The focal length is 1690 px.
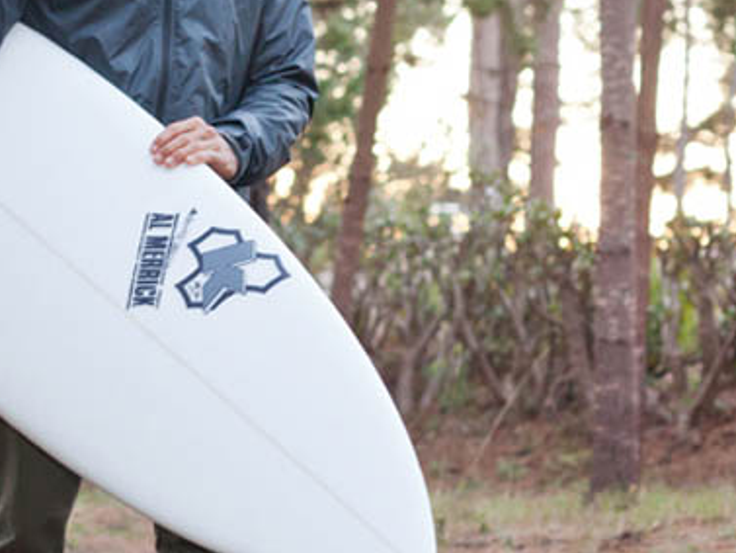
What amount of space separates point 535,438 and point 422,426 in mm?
776

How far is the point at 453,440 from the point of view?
9.45m

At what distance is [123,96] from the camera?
2.63m

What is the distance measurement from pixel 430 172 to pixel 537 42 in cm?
214

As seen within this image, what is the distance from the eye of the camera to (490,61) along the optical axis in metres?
20.1

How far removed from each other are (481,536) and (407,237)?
4091mm

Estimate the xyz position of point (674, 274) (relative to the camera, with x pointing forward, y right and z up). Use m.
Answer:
(8.87, 1.61, 0.01)

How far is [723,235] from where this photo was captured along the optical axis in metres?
8.51

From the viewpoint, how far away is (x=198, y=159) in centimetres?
257

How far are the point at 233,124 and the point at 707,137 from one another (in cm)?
2408

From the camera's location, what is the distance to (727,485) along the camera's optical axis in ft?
25.3

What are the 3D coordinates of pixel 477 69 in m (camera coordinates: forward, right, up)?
(17.46, 1.13, 2.14)

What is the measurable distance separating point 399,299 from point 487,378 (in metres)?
0.74

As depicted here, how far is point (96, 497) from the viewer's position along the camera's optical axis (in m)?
8.09

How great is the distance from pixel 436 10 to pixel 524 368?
881 centimetres

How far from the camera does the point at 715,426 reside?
8.79 metres

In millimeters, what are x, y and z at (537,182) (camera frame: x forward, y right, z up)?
(14725, 1479, 817)

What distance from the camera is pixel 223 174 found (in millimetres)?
2666
